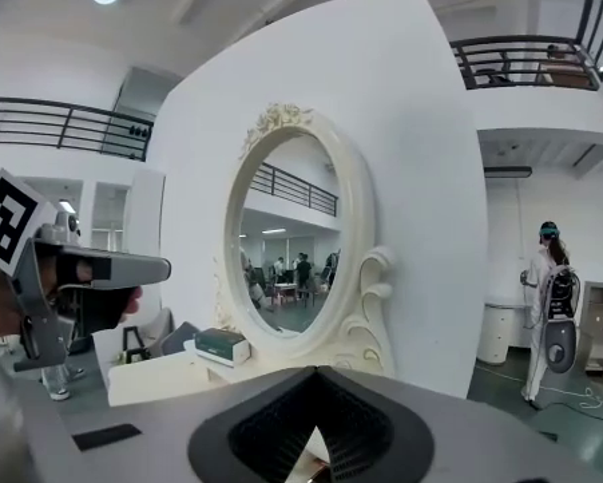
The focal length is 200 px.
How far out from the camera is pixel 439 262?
0.30m

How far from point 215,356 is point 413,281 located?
56.7 cm

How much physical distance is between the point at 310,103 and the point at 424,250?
1.553 ft

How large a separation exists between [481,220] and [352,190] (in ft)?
0.78

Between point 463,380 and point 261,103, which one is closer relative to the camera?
point 463,380

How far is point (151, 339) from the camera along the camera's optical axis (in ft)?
4.03

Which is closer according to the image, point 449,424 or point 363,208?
point 449,424

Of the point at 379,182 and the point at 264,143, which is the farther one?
the point at 264,143

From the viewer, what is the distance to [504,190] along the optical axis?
1.73m

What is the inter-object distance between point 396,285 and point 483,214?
19.7 centimetres

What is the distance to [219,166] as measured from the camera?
0.82m

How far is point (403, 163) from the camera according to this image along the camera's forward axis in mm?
347

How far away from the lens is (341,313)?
365 millimetres

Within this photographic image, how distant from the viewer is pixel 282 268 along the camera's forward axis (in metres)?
0.55

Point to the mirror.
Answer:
(284, 234)

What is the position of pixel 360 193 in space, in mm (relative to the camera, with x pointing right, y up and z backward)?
(109, 92, -368)

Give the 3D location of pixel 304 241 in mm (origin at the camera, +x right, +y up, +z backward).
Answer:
(6, 0, -505)

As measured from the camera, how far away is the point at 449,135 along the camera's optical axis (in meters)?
0.30
